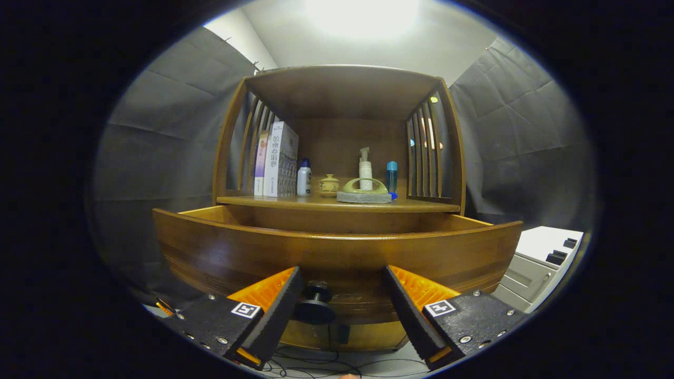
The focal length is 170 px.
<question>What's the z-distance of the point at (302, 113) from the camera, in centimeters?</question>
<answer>59.6 centimeters</answer>
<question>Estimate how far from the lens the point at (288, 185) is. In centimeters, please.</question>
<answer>53.8 centimeters</answer>
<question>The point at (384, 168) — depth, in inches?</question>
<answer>25.8 inches</answer>
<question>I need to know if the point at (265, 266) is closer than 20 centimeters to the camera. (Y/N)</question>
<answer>Y</answer>
